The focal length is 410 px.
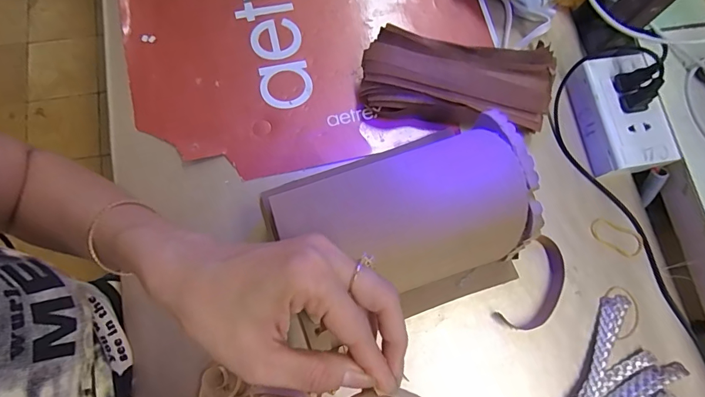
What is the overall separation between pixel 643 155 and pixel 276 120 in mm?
373

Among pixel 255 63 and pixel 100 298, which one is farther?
pixel 255 63

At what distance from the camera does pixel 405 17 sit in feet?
1.538

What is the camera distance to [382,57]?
40.8 centimetres

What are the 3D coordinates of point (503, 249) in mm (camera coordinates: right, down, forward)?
(133, 45, 358)

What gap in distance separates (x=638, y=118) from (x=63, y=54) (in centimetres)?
146.8

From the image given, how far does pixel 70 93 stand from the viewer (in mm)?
1195

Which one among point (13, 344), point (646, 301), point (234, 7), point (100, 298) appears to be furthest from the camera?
point (234, 7)

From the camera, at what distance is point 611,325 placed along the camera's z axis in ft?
1.279

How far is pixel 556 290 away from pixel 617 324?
0.215ft

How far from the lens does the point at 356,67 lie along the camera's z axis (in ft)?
1.478

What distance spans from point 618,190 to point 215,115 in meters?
0.433

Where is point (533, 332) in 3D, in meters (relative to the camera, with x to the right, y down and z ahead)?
(0.173, 0.128, 0.390)

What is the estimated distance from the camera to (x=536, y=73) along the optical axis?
0.406 metres

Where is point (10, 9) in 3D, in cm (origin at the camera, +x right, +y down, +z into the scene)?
(-104.7, -57.9, 124.7)

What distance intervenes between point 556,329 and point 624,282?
0.285 feet

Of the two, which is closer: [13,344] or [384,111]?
[13,344]

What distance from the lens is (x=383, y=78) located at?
1.349ft

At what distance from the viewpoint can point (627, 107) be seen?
0.415 meters

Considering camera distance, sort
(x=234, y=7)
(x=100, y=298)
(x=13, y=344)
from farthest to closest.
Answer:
(x=234, y=7)
(x=100, y=298)
(x=13, y=344)

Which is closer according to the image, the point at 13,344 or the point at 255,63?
the point at 13,344

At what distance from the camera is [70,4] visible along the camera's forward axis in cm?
126.6

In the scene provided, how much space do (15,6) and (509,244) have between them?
159.9 centimetres
